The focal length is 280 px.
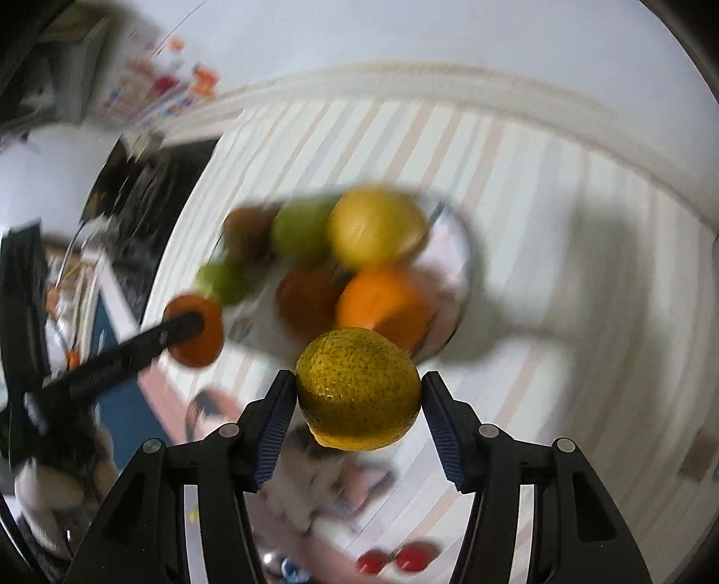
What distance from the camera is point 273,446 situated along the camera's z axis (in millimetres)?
78

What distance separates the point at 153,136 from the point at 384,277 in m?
1.04

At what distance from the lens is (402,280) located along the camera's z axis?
165mm

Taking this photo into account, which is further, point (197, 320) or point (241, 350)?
point (241, 350)

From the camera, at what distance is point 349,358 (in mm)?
97

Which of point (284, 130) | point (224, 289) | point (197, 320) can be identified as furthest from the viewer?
point (284, 130)

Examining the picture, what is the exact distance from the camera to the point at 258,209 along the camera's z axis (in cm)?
22.0

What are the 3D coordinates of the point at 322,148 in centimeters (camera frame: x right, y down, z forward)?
(-4.1, -18.4, 28.6)

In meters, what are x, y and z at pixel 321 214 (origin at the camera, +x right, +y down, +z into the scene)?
(-0.027, -0.069, 0.203)

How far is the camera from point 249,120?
373mm

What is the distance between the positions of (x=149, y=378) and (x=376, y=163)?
47.7 cm

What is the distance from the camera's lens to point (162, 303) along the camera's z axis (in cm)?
37.5

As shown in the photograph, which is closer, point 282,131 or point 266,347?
point 266,347

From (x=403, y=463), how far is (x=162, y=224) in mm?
547

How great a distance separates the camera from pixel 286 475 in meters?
0.23

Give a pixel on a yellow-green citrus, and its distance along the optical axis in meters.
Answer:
(358, 388), 0.093 meters

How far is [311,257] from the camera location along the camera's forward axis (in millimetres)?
211
